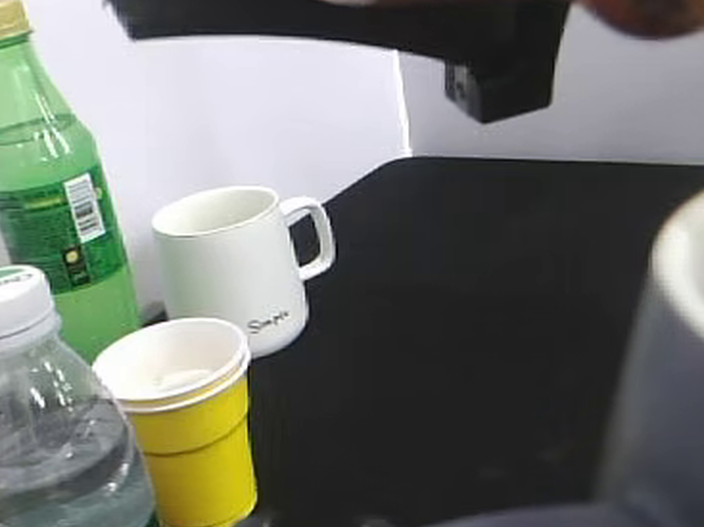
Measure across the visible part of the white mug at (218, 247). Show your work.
Physical span ≈ 10.8 cm
Endpoints: (153, 218), (304, 287)
Apparent span = √((304 - 153)² + (287 - 218)²) = 166 px
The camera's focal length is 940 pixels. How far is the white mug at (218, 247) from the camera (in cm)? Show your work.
Distance = focal length × physical span / apparent span = 940 × 10.8 / 166 = 61.2 cm
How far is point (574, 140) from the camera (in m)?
0.814
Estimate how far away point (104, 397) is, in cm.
32.6
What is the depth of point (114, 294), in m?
0.524
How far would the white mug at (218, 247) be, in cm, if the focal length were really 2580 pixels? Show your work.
Distance = focal length × physical span / apparent span = 2580 × 10.8 / 166 = 167.9 cm
